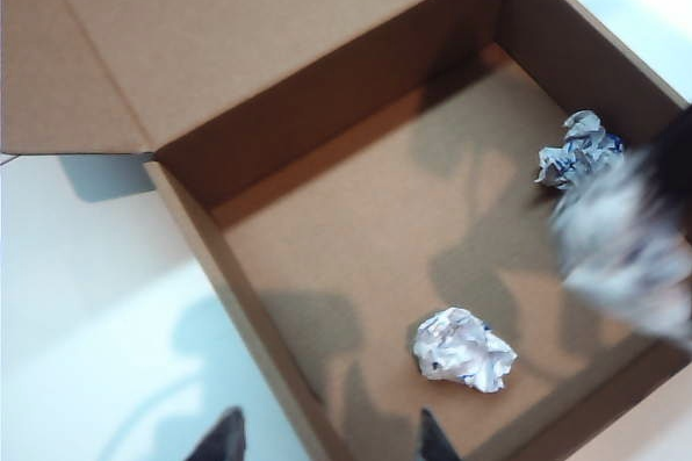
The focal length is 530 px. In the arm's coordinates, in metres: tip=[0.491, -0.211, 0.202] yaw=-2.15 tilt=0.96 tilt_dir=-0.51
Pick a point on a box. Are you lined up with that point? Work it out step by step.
Box: pixel (344, 103)
Where the gripper would land if it went straight down: (388, 455)
Gap right in the image: about -0.025 m
Gap up in the image: about 0.166 m
Image right, in the arm's axes = (cos(yaw), sin(yaw)) = (cos(-2.15), sin(-2.15)) = (-0.547, -0.837)
Image up, in the arm's axes = (-sin(yaw), cos(yaw)) = (0.837, -0.547)
Move = gap right * image right + gap up * image up = -0.025 * (-0.547, -0.837) + 0.166 * (0.837, -0.547) = (0.153, -0.070) m
New position = tip + move = (0.491, -0.211) + (0.153, -0.070) = (0.644, -0.281) m
Distance to move = sqrt(0.153^2 + (-0.070)^2) = 0.168 m
Lined up (within 0.02 m)? 0.168 >= 0.02, so no
